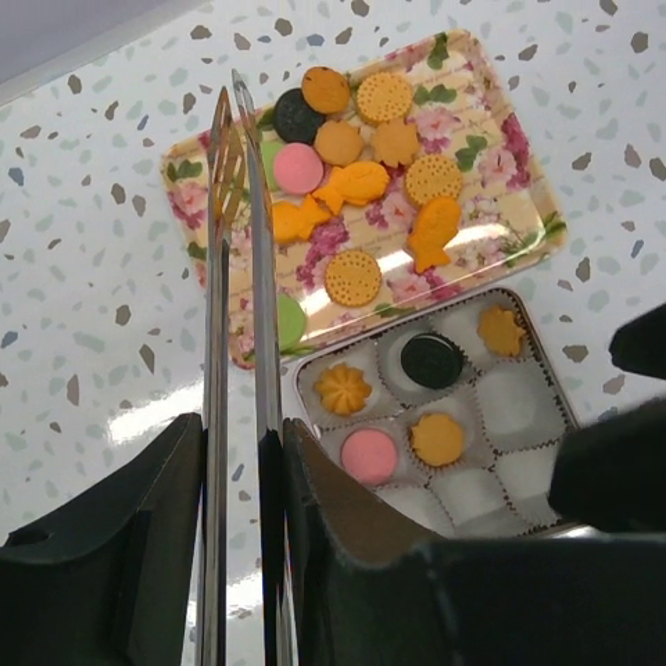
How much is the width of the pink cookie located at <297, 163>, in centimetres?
4.1 centimetres, roughly.
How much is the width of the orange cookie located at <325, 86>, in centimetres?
4.4 centimetres, roughly.
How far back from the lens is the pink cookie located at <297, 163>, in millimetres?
Roughly 459 millimetres.
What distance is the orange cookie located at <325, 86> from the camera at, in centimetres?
Approximately 45.9 centimetres.
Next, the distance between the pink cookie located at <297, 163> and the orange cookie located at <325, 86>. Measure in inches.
approx 2.7 inches
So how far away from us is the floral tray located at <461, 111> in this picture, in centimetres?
Approximately 46.4 centimetres.
